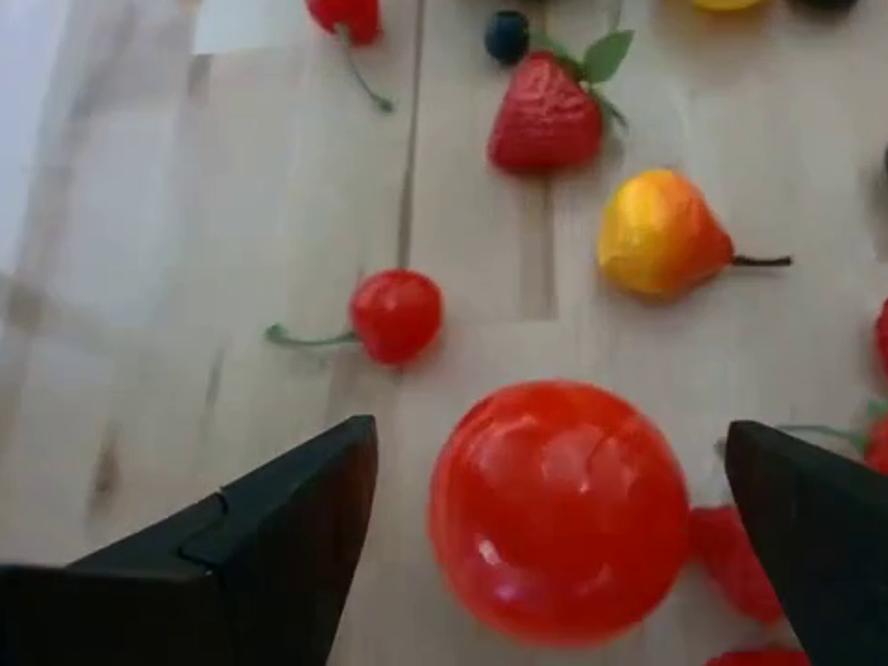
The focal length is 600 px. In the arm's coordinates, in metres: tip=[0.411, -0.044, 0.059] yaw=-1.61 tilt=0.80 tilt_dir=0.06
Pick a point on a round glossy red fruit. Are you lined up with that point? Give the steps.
Round glossy red fruit: pixel (561, 509)
Going straight down, the gripper lands at: (555, 451)
Offset right in the picture ≈ 0.000 m
Offset up in the picture ≈ -0.011 m
Picture right, in the arm's axes = (cos(yaw), sin(yaw)) = (cos(-1.61), sin(-1.61)) = (-0.039, -0.999)
Picture up, in the arm's axes = (-sin(yaw), cos(yaw)) = (0.999, -0.039)
Move = offset right * picture right + offset up * picture up = 0.000 * (-0.039, -0.999) + (-0.011) * (0.999, -0.039) = (-0.011, 0.000) m
Goal = tip + move = (0.411, -0.044) + (-0.011, 0.000) = (0.400, -0.044) m
Length of the move = sqrt((-0.011)^2 + 0.000^2) = 0.011 m
Lined up (within 0.02 m)? 0.011 < 0.02, so yes
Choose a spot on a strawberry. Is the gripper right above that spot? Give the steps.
Strawberry: pixel (546, 121)
Going straight down, the gripper lands at: (555, 451)
Offset right in the picture ≈ 0.000 m
Offset up in the picture ≈ 0.092 m
Picture right, in the arm's axes = (cos(yaw), sin(yaw)) = (cos(-1.61), sin(-1.61)) = (-0.039, -0.999)
Picture up, in the arm's axes = (-sin(yaw), cos(yaw)) = (0.999, -0.039)
Move = offset right * picture right + offset up * picture up = 0.000 * (-0.039, -0.999) + 0.092 * (0.999, -0.039) = (0.092, -0.004) m
Goal = tip + move = (0.411, -0.044) + (0.092, -0.004) = (0.503, -0.048) m
Length of the move = sqrt(0.092^2 + (-0.004)^2) = 0.092 m
Lined up (within 0.02 m)? 0.092 >= 0.02, so no
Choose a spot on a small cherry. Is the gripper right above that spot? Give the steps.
Small cherry: pixel (396, 313)
Going straight down, the gripper lands at: (555, 451)
Offset right in the picture ≈ -0.040 m
Offset up in the picture ≈ 0.041 m
Picture right, in the arm's axes = (cos(yaw), sin(yaw)) = (cos(-1.61), sin(-1.61)) = (-0.039, -0.999)
Picture up, in the arm's axes = (-sin(yaw), cos(yaw)) = (0.999, -0.039)
Move = offset right * picture right + offset up * picture up = -0.040 * (-0.039, -0.999) + 0.041 * (0.999, -0.039) = (0.043, 0.038) m
Goal = tip + move = (0.411, -0.044) + (0.043, 0.038) = (0.454, -0.006) m
Length of the move = sqrt(0.043^2 + 0.038^2) = 0.057 m
Lined up (within 0.02 m)? 0.057 >= 0.02, so no
